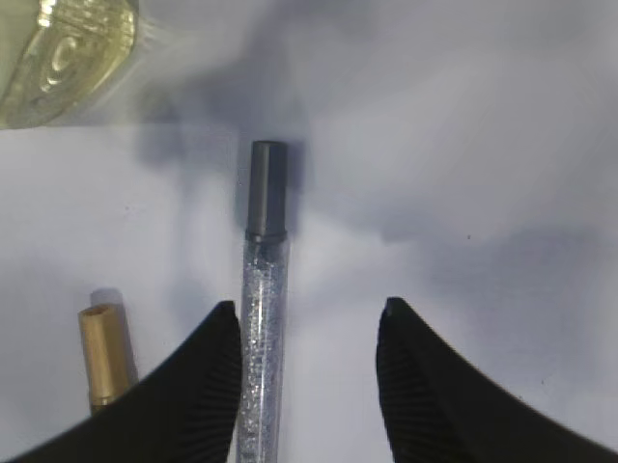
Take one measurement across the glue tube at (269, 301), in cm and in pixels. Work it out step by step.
Actual size: about 1.5 cm
Opposite edges: (242, 301), (285, 302)
Size in the image = sqrt((285 - 242)^2 + (302 - 301)^2) = 43 px
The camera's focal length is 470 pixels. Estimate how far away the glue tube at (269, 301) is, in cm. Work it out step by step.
Distance = focal length * actual size / size in the image = 470 * 1.5 / 43 = 16.4 cm
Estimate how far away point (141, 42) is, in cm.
15.7
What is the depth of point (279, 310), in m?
0.166
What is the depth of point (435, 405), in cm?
7.5
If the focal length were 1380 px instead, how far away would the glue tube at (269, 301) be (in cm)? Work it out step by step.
Distance = focal length * actual size / size in the image = 1380 * 1.5 / 43 = 48.1 cm
